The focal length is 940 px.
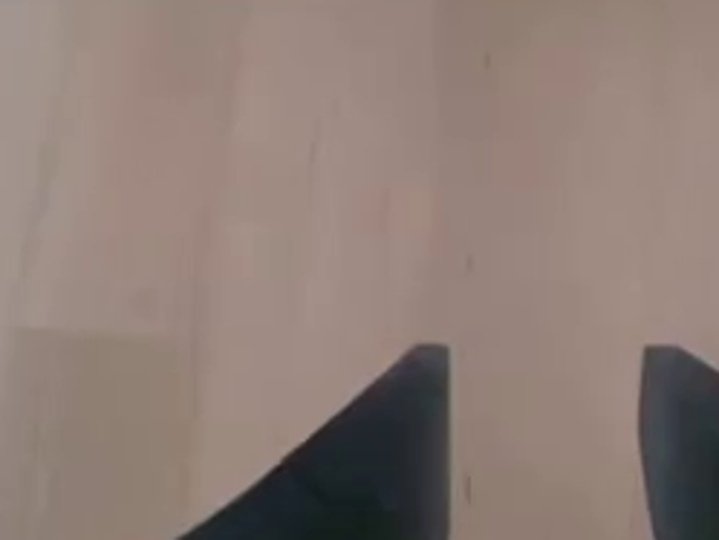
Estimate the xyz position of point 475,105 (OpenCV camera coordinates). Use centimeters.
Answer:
(2.7, -3.7, 21.1)

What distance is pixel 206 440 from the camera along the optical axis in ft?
0.691

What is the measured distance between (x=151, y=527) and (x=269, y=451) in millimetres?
31

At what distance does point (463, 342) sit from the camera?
0.203 m

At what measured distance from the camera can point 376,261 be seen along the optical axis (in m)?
0.210

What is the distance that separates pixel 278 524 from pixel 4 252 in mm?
179

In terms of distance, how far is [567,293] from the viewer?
20.1 cm

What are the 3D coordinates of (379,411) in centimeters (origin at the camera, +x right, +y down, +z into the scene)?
(0.2, 1.3, 8.7)

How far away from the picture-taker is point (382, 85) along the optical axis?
0.216m

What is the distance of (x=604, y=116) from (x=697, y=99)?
2.1cm

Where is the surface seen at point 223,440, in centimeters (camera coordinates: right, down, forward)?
(-2.9, 3.7, 21.0)

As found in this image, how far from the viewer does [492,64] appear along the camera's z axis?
212 millimetres

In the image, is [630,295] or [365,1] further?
[365,1]

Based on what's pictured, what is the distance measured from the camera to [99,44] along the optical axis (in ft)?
0.758

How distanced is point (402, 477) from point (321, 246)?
0.459 feet

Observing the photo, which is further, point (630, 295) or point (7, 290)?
point (7, 290)

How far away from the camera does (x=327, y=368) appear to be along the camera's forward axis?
0.208 meters

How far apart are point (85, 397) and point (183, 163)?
0.188 ft

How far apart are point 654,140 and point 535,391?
61mm

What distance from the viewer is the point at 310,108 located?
218 millimetres
